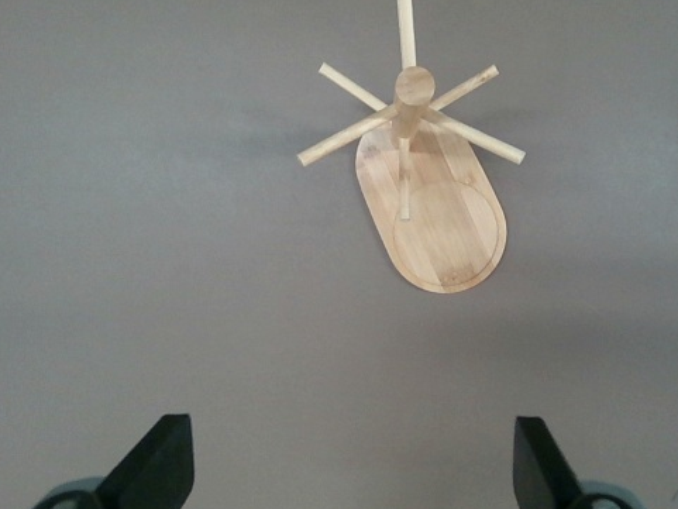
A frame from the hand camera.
### What's the distance to the spot at <572, 357> from the camera position?
(A) 62.4 cm
(B) 25.5 cm
(C) 39.9 cm
(D) 16.3 cm
A

### Along the viewing direction, how far away is the spot at <549, 26>?
(A) 84.9 cm
(B) 59.0 cm
B

### Estimate the real-world distance between the spot at <312, 450> and the spot at <30, 83>.
(A) 15.5 cm
(B) 28.7 cm
(C) 53.1 cm
(D) 8.4 cm
C

### How far is the spot at <549, 26> to the spot at <92, 165>?
(A) 152.1 cm
(B) 90.8 cm
(C) 254.5 cm
(D) 54.3 cm
D

### Can you tell how far the spot at <92, 165> is from the camera?
(A) 64.5 cm
(B) 29.7 cm
A

### Let me know the depth of the spot at <30, 83>.
(A) 64.2 cm
(B) 130.7 cm
A

